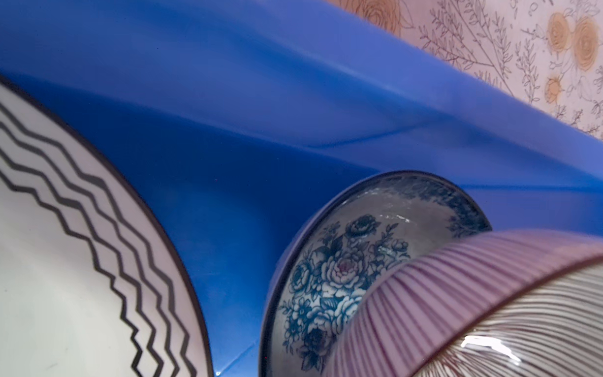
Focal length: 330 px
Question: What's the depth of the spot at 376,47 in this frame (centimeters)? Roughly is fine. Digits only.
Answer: 7

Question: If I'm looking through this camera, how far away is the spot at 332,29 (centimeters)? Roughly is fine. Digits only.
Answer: 7

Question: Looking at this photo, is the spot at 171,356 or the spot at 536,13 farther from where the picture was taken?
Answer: spot at 536,13

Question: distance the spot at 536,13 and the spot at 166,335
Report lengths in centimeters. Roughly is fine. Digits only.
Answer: 30

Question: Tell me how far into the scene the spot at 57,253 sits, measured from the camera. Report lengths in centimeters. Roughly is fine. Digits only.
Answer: 11

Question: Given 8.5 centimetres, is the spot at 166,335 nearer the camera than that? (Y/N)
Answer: N

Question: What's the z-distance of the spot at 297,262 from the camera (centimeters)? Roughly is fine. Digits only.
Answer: 12

